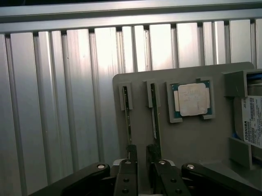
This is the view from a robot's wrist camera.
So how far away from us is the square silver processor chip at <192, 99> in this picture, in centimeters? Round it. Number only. 22
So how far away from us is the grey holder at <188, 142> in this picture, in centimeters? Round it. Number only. 23
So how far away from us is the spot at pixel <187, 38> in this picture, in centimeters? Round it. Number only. 24
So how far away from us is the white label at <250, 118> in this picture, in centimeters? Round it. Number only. 20
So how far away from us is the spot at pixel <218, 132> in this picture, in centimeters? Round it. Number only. 23
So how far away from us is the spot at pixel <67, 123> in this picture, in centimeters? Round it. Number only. 24
